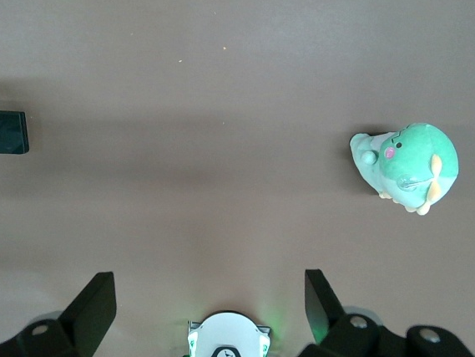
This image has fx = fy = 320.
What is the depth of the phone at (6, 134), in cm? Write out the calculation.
Physical size ≈ 8.3 cm
Opposite edges: (6, 111), (6, 153)
Size in pixels = 153 - 111 = 42 px
Distance = focal length · physical size / size in pixels = 320 · 8.3 / 42 = 63.2 cm
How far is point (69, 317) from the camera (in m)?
0.114
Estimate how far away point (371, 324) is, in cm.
10.2
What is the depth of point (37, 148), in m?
0.649
